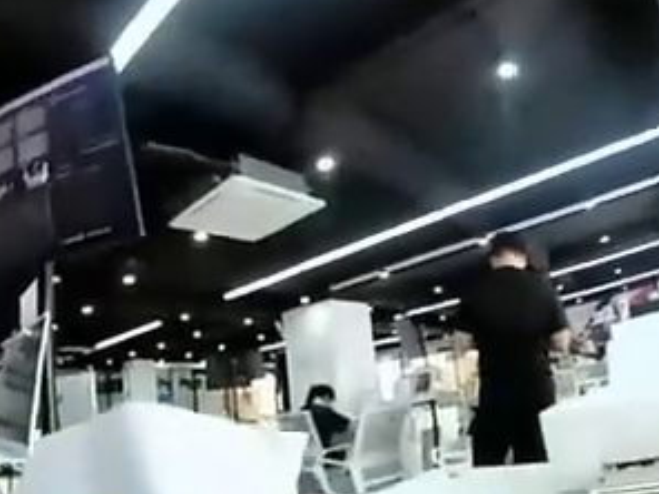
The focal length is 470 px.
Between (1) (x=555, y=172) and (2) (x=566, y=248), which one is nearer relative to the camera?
(1) (x=555, y=172)

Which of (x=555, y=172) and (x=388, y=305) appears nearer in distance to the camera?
(x=555, y=172)

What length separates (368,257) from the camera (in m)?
5.616

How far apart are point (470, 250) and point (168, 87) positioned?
4.320 m

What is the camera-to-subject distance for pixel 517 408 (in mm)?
1937

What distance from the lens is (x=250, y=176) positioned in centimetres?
327.8

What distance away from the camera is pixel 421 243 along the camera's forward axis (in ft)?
18.026

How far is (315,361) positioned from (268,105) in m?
3.591

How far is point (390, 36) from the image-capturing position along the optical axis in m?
2.684

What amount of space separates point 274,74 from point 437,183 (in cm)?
204.5

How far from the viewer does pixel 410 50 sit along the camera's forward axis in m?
2.806

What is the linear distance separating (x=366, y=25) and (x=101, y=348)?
427.1 centimetres

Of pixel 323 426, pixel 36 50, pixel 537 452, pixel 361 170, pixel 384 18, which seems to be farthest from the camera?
pixel 361 170

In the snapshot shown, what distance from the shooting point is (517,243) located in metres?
2.257

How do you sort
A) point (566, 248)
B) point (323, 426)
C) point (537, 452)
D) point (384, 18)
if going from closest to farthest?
point (537, 452)
point (384, 18)
point (323, 426)
point (566, 248)

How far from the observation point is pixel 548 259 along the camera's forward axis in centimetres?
614.6

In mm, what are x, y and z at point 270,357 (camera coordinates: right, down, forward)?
(-679, 1297, 5401)

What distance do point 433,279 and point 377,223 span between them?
2008 mm

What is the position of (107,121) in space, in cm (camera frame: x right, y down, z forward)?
(-37.0, -23.2, 73.5)

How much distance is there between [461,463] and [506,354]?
3.680 ft

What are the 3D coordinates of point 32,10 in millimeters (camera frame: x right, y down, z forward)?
(-1410, -1323, 1866)

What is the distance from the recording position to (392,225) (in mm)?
4802

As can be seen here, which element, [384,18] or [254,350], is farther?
[254,350]
